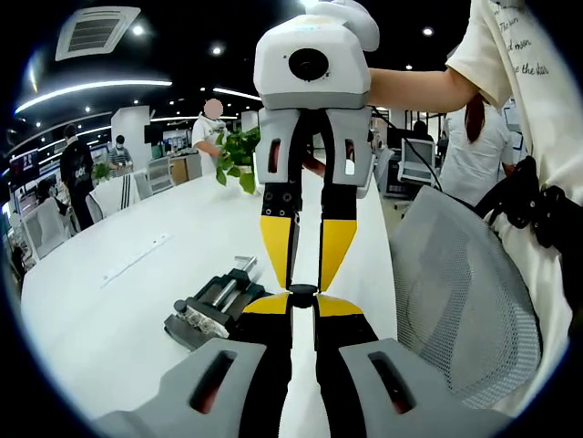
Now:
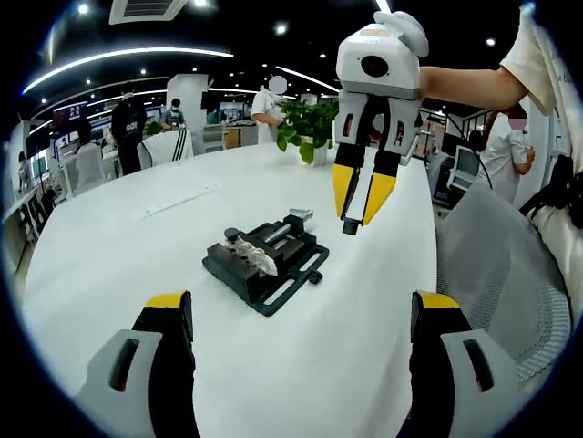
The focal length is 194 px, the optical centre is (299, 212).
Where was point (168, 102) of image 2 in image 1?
[113, 140]
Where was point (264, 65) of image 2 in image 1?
[202, 89]
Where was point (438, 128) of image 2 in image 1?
[381, 123]
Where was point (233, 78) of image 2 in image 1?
[174, 106]
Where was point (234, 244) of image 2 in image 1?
[185, 315]
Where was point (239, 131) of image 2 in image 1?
[184, 161]
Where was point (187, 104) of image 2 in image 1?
[131, 140]
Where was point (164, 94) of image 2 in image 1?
[109, 130]
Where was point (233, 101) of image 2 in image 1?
[176, 129]
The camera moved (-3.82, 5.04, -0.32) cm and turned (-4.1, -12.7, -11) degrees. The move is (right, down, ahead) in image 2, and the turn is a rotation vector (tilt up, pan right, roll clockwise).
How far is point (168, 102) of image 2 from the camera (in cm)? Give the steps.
In image 1: (113, 140)
Lens distortion: too large to triangulate
Depth by eye ≈ 357.5 cm
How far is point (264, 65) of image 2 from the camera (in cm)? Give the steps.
In image 1: (202, 89)
Lens distortion: too large to triangulate
Depth by eye ≈ 418.0 cm
